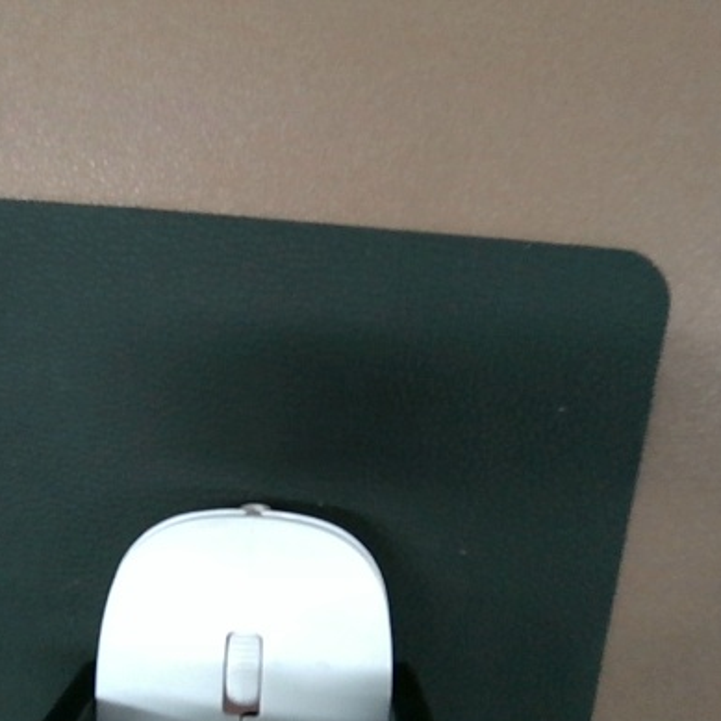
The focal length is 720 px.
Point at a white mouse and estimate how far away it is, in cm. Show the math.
Pixel: (245, 653)
Edges: (97, 697), (390, 697)
Span in the image = 390 - 97 = 293 px
Real span ≈ 5.5 cm
Depth = focal length · real span / span in the image = 720 · 5.5 / 293 = 13.5 cm
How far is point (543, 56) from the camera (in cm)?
13.7
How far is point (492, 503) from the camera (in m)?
0.152
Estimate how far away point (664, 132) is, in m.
0.138
